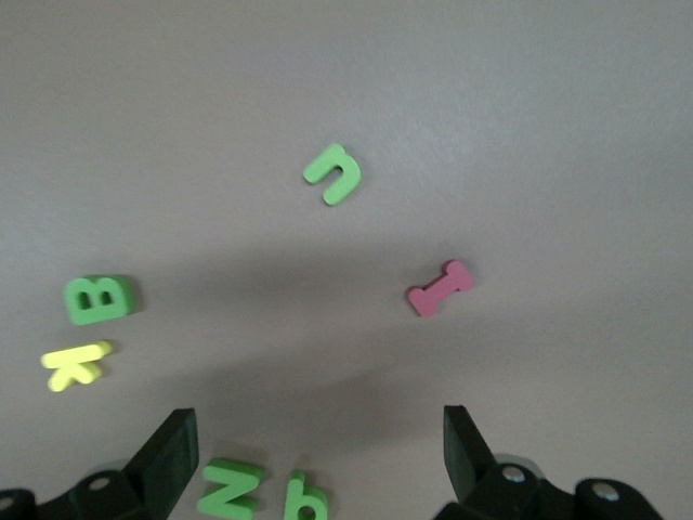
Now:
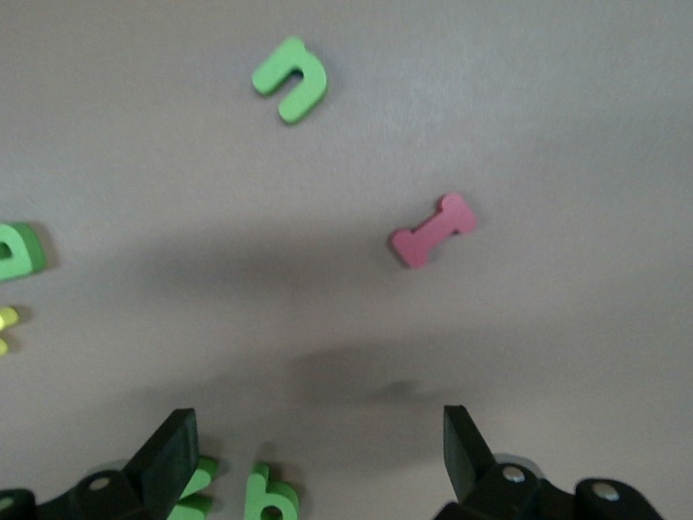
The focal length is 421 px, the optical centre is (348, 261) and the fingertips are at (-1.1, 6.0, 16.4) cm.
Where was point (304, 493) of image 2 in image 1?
[333, 496]
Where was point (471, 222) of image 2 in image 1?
[470, 283]
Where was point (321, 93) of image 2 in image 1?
[355, 184]
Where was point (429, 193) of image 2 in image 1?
[437, 260]
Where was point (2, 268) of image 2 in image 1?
[104, 311]
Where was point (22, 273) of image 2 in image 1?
[118, 315]
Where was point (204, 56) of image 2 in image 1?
[266, 153]
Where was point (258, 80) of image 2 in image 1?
[307, 173]
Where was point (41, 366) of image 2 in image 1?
[126, 388]
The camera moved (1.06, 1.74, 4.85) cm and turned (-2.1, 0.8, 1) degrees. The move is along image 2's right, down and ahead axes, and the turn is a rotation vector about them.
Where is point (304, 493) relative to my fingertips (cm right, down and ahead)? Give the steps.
Same point in image 1: (333, 496)
Lens distortion: small
With the camera's turn undone = (333, 496) rotated by (2.1, -0.8, -1) degrees = (331, 477)
Parallax in x = 331 - 304 = 27 px
Pixels from centre = 331 - 348 = -17 px
Depth = (focal length * move right - pixels from centre * move ahead) / parallax = (421 * 1.06 - (-17) * 4.85) / 27 = (446.26 - (-82.45)) / 27 = 528.71 / 27 = 19.6 cm
Right of the camera = (x - centre x) * depth / focal length = (304 - 348) * 19.6 / 421 = -2.0 cm
Down from the camera = (y - centre y) * depth / focal length = (493 - 261) * 19.6 / 421 = 10.8 cm
Offset = (right, down, depth) - fingertips = (-2.0, 10.8, 19.6) - (-1.1, 6.0, 16.4) = (-0.9, 4.8, 3.2) cm
If I closed now, would that point be between the fingertips? no
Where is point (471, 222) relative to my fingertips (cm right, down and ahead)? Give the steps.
Same point in image 1: (470, 283)
Lens distortion: small
With the camera's turn undone = (470, 283) rotated by (2.1, -0.8, -1) degrees = (464, 265)
Parallax in y = 265 - 222 = 43 px
Pixels from centre = 265 - 261 = 4 px
Depth = (focal length * move down - pixels from centre * move ahead) / parallax = (421 * 1.74 - 4 * 4.85) / 43 = (732.54 - 19.4) / 43 = 713.14 / 43 = 16.6 cm
Right of the camera = (x - centre x) * depth / focal length = (471 - 348) * 16.6 / 421 = 4.8 cm
Down from the camera = (y - centre y) * depth / focal length = (222 - 261) * 16.6 / 421 = -1.5 cm
Offset = (right, down, depth) - fingertips = (4.8, -1.5, 16.6) - (-1.1, 6.0, 16.4) = (5.9, -7.5, 0.2) cm
If I closed now, would that point be between the fingertips? no
